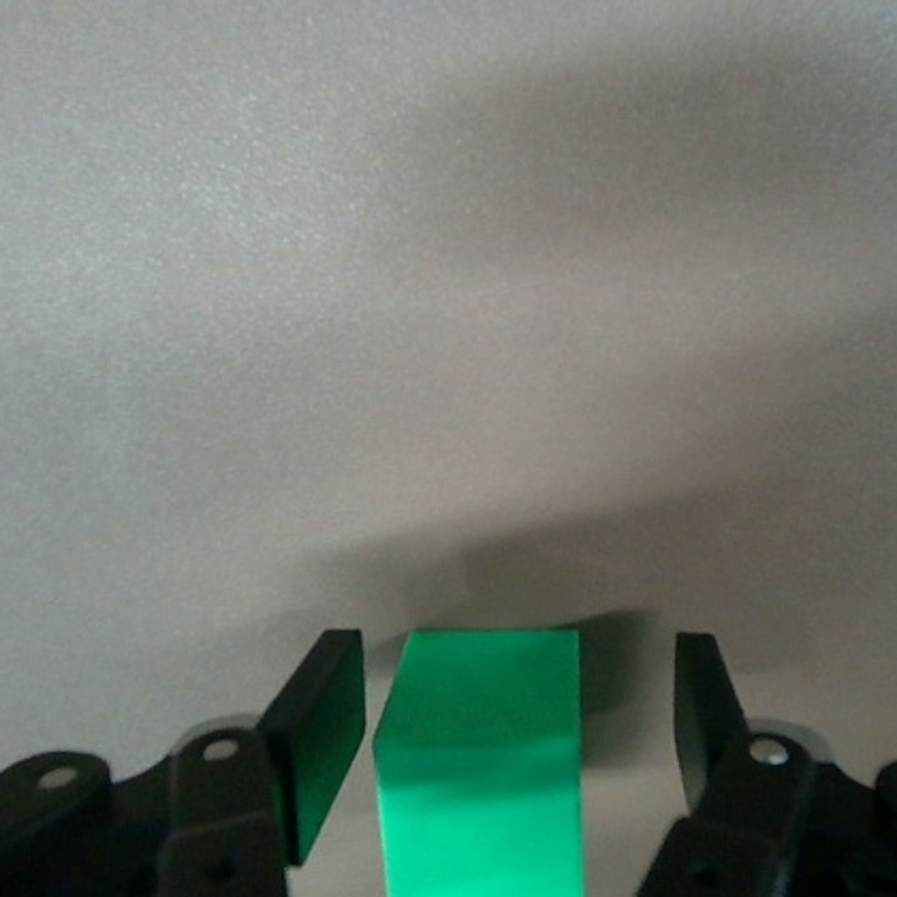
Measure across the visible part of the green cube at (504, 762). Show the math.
Real size: about 3.3 cm
Edges: (374, 764), (581, 762)
Size in the image = sqrt((581 - 374)^2 + (764 - 762)^2) = 207 px
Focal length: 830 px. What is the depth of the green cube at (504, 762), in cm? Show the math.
Depth = focal length * real size / size in the image = 830 * 3.3 / 207 = 13.2 cm
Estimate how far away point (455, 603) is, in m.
0.168
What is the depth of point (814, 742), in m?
0.161
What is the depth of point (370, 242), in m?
0.150
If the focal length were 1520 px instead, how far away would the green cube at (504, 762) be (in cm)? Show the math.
Depth = focal length * real size / size in the image = 1520 * 3.3 / 207 = 24.2 cm
